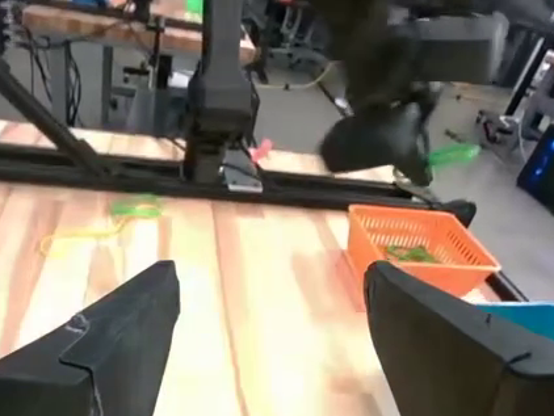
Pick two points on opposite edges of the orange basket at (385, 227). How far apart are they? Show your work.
Real size: about 16.2 cm
Edge pixels: (348, 249), (487, 252)
Apparent size = sqrt((487 - 348)^2 + (252 - 249)^2) = 139 px
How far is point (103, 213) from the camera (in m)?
0.528
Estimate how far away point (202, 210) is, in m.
0.574
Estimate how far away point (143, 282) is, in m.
0.089
